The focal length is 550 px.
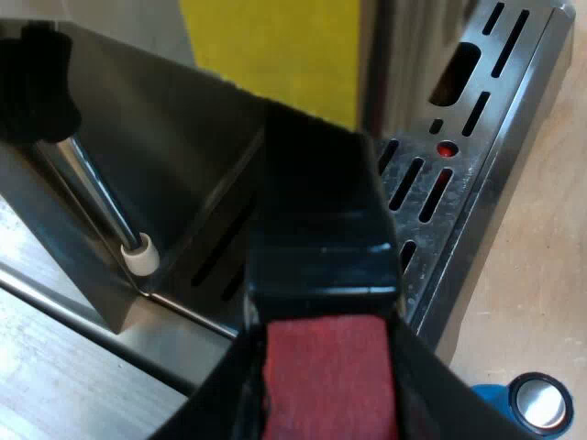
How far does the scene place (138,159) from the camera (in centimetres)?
21.1

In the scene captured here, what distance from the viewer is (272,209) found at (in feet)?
0.316

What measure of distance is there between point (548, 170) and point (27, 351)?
12.25 inches

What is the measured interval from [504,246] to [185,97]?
7.98 inches

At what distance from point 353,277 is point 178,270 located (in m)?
0.178

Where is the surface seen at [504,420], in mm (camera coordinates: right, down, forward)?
(28, 26, 77)

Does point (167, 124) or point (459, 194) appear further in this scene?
point (459, 194)

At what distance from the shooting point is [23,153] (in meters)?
0.162

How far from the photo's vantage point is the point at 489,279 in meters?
0.314

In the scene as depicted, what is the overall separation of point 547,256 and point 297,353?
274mm

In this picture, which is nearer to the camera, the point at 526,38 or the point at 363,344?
the point at 363,344

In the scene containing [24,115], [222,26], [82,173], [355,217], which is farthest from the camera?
[82,173]

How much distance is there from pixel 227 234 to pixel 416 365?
0.185 metres

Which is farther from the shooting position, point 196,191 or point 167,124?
point 196,191

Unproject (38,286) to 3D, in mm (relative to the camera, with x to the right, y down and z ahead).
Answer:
(-120, 24, 257)

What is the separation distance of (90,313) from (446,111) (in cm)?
21.1

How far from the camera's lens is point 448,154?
0.968ft

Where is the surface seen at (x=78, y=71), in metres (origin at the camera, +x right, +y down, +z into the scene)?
(-0.067, -0.049, 0.168)

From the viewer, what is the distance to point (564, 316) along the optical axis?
300 millimetres

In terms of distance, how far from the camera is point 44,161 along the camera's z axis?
0.553ft

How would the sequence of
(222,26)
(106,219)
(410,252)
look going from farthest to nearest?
1. (410,252)
2. (106,219)
3. (222,26)

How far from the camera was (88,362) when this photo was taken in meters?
0.238

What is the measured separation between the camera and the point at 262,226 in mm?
94
